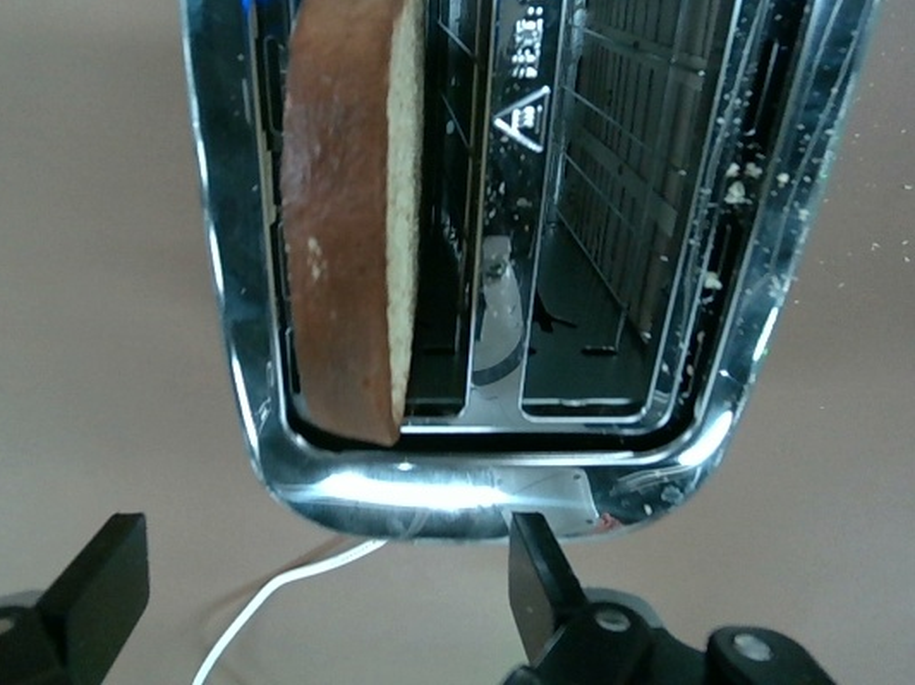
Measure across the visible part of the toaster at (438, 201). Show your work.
Physical size: about 14.8 cm
Endpoints: (201, 201), (812, 201)
Size in pixels = 812 - 201 = 611 px
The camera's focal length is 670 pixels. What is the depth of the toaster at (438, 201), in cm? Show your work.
Distance = focal length * physical size / size in pixels = 670 * 14.8 / 611 = 16.2 cm
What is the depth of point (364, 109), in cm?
11.1
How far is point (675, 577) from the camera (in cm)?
48.2
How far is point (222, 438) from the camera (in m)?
0.428
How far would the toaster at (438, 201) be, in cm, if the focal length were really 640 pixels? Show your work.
Distance = focal length * physical size / size in pixels = 640 * 14.8 / 611 = 15.5 cm
